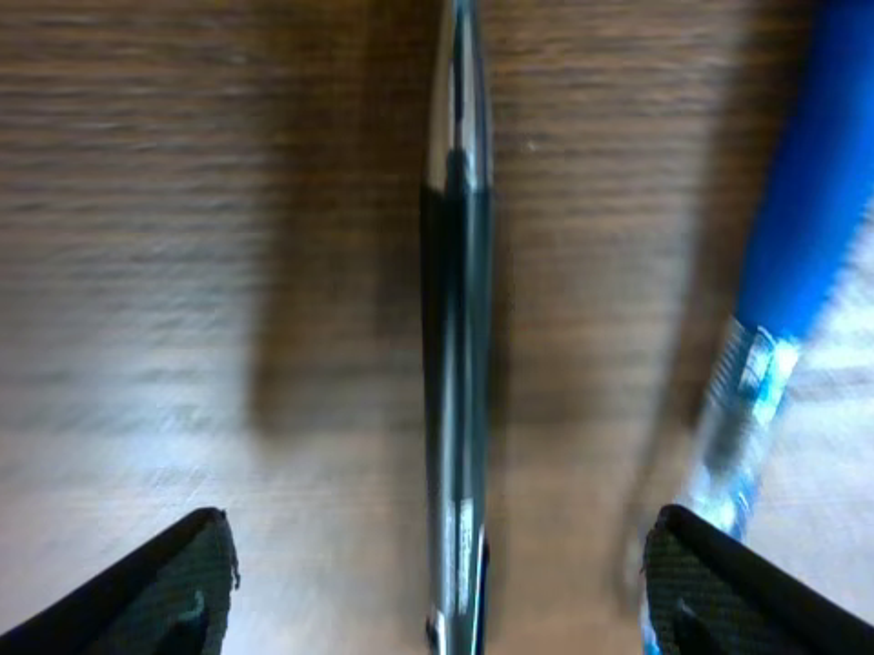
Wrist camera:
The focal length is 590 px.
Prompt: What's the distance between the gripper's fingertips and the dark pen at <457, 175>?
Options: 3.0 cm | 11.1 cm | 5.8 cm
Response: 5.8 cm

